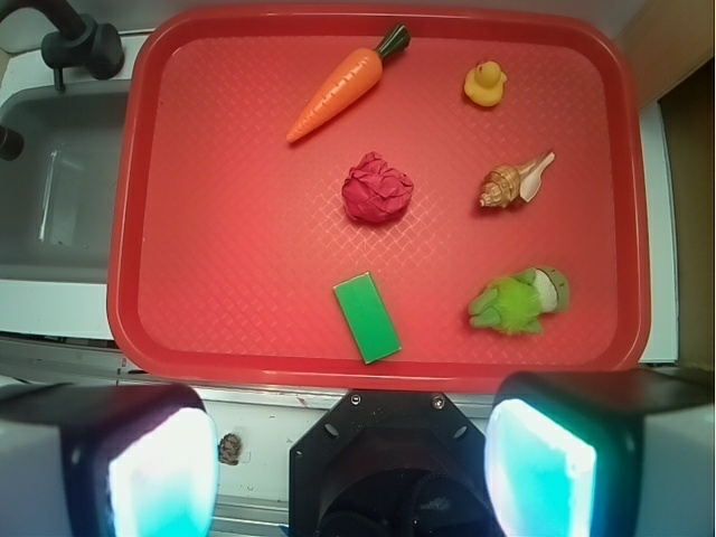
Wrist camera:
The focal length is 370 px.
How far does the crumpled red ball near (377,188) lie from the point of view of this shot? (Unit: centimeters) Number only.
28.3

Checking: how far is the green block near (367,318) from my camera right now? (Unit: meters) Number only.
0.283

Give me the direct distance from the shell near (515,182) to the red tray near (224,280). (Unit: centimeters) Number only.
24.6

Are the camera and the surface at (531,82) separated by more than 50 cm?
No.

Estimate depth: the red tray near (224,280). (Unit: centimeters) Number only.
30.6

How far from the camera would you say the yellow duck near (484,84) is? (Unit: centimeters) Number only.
30.2

